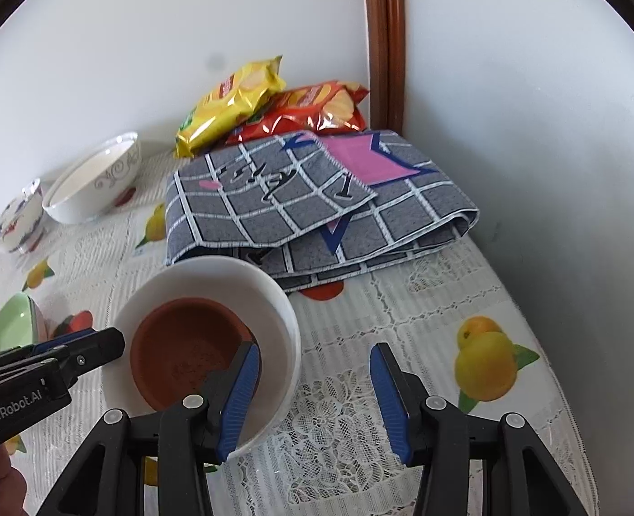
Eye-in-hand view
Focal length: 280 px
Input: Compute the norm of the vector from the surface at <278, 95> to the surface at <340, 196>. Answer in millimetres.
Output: 233 millimetres
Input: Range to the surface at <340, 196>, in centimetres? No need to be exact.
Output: 24 centimetres
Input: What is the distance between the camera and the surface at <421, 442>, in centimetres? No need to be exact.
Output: 6 centimetres
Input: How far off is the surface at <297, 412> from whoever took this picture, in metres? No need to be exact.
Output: 0.15 metres
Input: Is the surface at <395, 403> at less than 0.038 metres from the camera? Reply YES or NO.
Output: NO
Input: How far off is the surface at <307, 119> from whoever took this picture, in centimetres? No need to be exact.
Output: 32 centimetres
